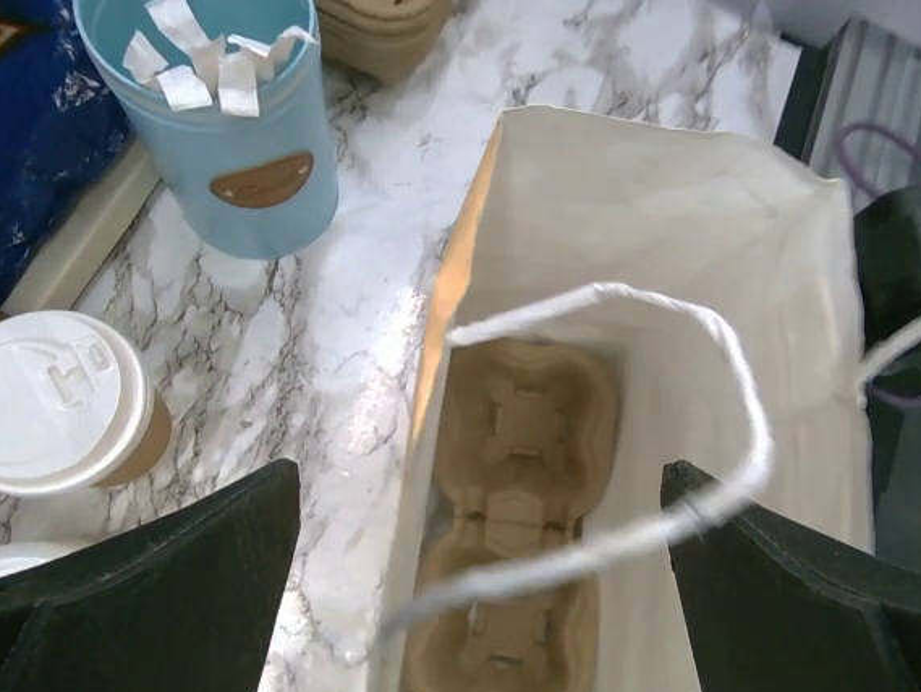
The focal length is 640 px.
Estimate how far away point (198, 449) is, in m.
0.39
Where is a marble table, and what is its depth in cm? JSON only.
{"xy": [342, 323], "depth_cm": 42.6}
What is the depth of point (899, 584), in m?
0.08
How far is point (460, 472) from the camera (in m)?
0.37
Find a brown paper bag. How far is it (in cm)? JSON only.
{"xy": [633, 243], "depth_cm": 24.0}
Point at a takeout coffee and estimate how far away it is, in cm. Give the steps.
Pixel: (50, 405)
Opposite edges: (69, 311), (69, 490)
Apparent size = 490 − 311 = 179 px
Real size ≈ 8.3 cm
Distance from the camera = focal length × real size ÷ apparent size = 640 × 8.3 ÷ 179 = 29.7 cm
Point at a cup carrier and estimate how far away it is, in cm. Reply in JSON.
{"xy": [512, 535], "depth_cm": 36.8}
